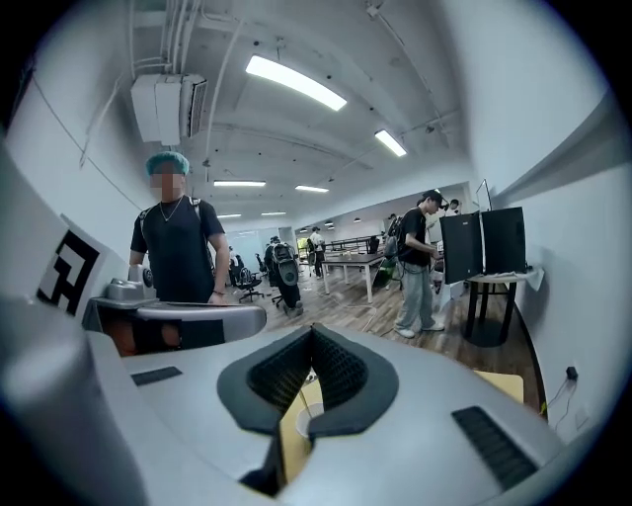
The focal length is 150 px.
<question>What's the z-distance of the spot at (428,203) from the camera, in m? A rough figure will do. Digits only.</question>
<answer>1.26</answer>
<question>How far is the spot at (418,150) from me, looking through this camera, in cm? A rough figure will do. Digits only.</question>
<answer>303</answer>
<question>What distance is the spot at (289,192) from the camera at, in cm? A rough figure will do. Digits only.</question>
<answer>604</answer>
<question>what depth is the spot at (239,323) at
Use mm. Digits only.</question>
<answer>101</answer>
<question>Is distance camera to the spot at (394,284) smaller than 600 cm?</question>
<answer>yes</answer>
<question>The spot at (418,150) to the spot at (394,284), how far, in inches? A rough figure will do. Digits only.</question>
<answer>138</answer>
